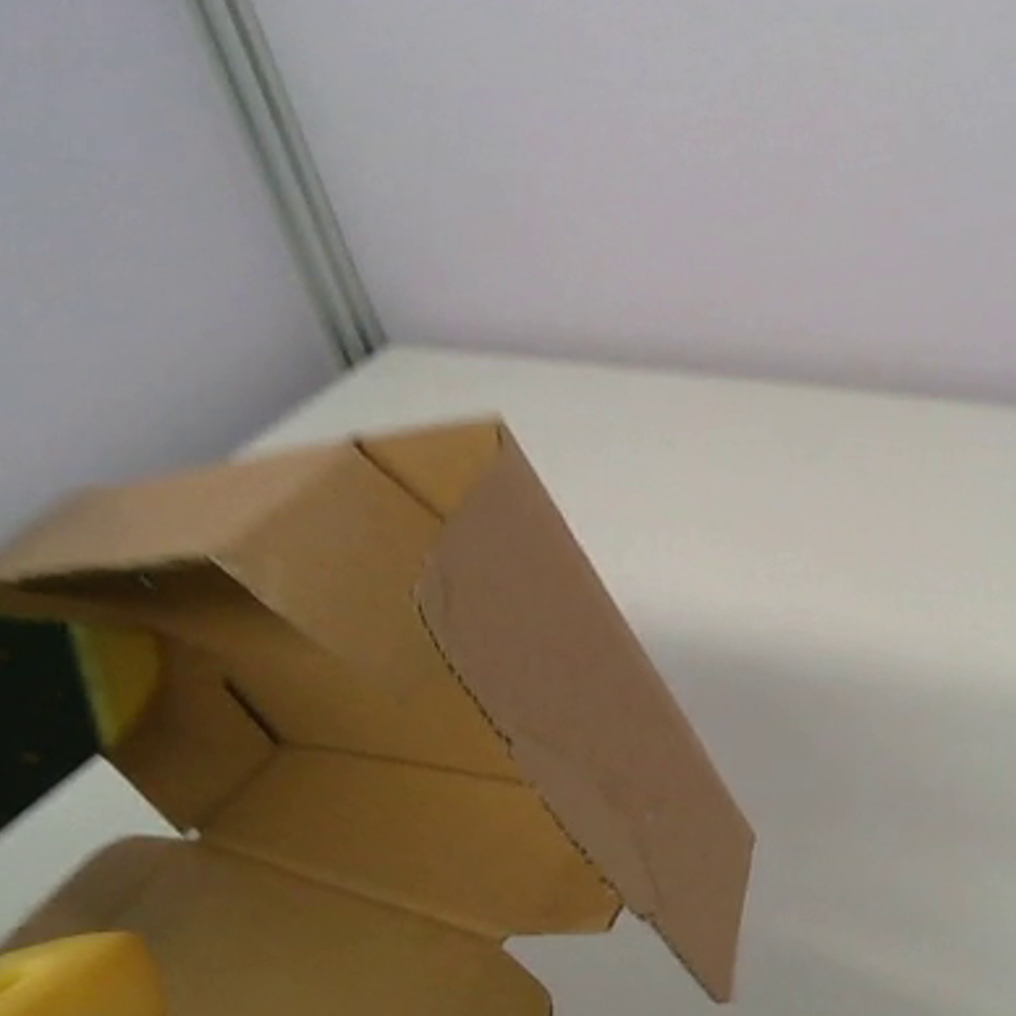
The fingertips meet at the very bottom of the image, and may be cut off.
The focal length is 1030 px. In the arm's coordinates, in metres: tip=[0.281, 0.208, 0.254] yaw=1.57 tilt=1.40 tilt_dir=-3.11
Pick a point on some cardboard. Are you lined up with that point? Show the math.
Cardboard: pixel (365, 815)
Spot straight below the gripper: below the picture
Offset right in the picture ~ -0.102 m
Offset up in the picture ~ 0.132 m
Picture right, in the arm's axes = (cos(yaw), sin(yaw)) = (cos(1.57), sin(1.57)) = (0.001, 1.000)
Picture up, in the arm's axes = (-sin(yaw), cos(yaw)) = (-1.000, 0.001)
Move = offset right * picture right + offset up * picture up = -0.102 * (0.001, 1.000) + 0.132 * (-1.000, 0.001) = (-0.132, -0.102) m
New position = tip + move = (0.281, 0.208) + (-0.132, -0.102) = (0.149, 0.106) m
Distance to move = sqrt((-0.132)**2 + (-0.102)**2) = 0.167 m
Lined up (within 0.02 m)? 0.167 >= 0.02, so no
